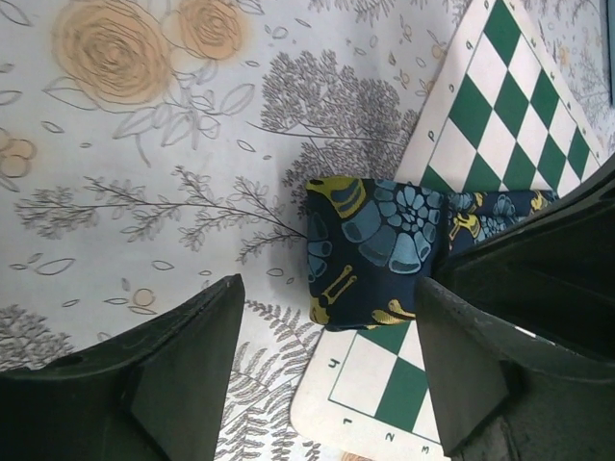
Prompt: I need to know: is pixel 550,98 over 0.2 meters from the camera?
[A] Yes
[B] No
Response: A

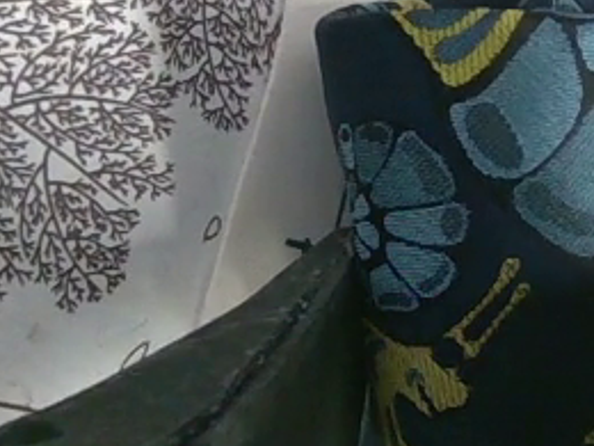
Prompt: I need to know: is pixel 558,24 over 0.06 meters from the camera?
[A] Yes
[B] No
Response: A

